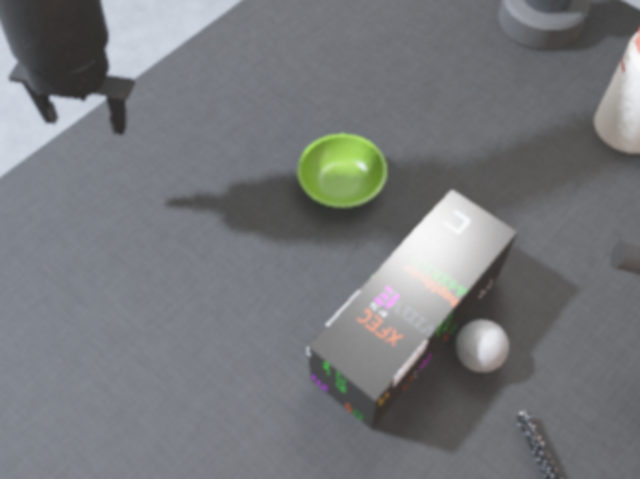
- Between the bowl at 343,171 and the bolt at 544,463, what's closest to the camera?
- The bolt.
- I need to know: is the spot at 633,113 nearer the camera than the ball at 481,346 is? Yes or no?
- No.
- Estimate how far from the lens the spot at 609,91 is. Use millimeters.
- Approximately 676 millimetres.
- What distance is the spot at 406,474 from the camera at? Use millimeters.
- Approximately 545 millimetres.
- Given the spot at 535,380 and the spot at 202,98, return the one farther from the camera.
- The spot at 202,98.
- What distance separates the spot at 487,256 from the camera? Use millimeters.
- Approximately 556 millimetres.
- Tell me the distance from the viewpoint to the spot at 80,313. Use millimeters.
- Approximately 624 millimetres.
